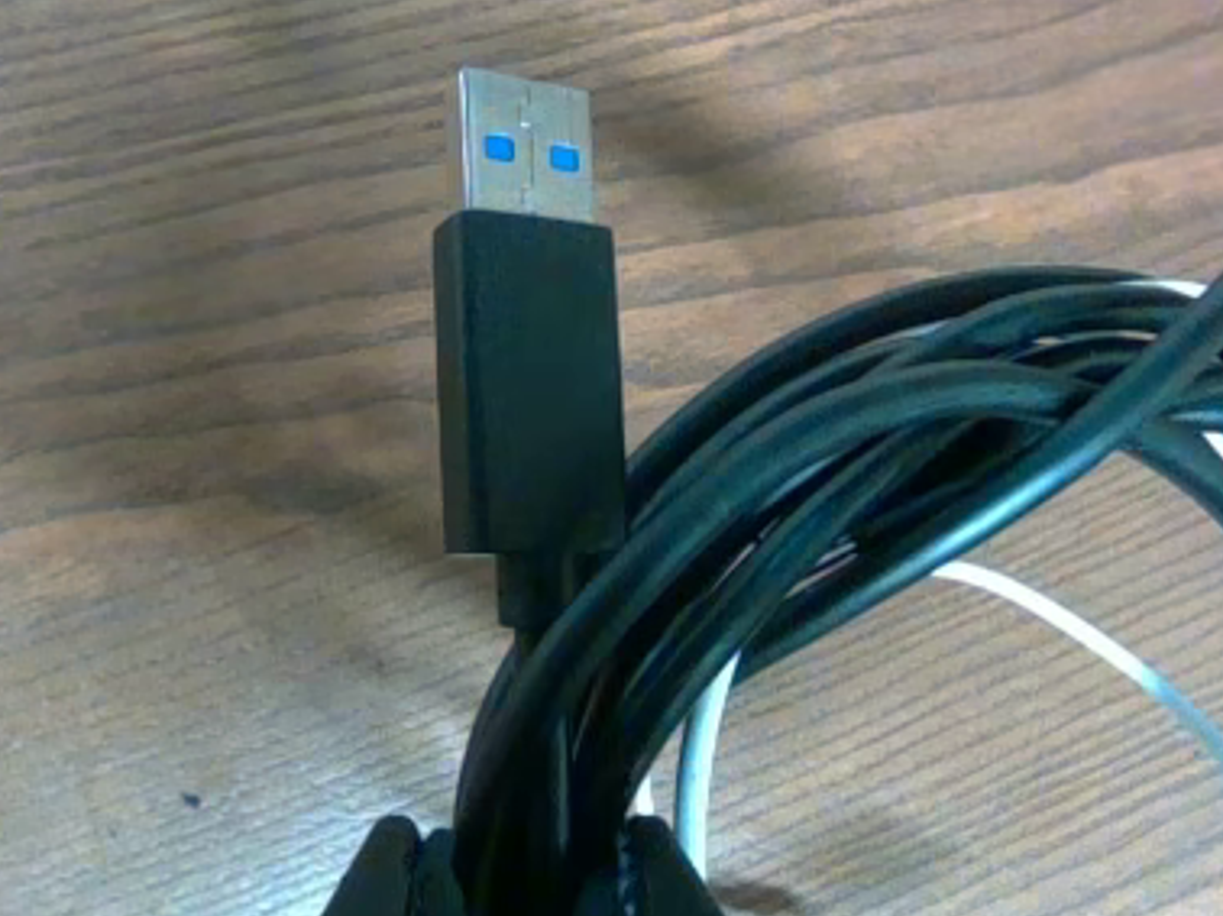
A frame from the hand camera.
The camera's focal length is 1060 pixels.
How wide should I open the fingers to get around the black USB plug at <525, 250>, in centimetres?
1.7 cm
